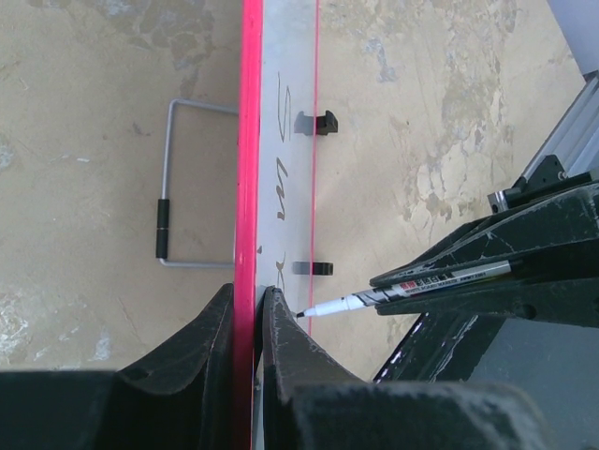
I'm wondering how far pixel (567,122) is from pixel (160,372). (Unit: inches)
30 inches

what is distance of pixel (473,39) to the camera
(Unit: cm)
57 centimetres

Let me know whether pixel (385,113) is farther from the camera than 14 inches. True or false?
true

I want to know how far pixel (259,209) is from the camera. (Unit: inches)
5 inches

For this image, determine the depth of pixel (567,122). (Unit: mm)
668 millimetres

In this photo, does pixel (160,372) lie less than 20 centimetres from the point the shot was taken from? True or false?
true

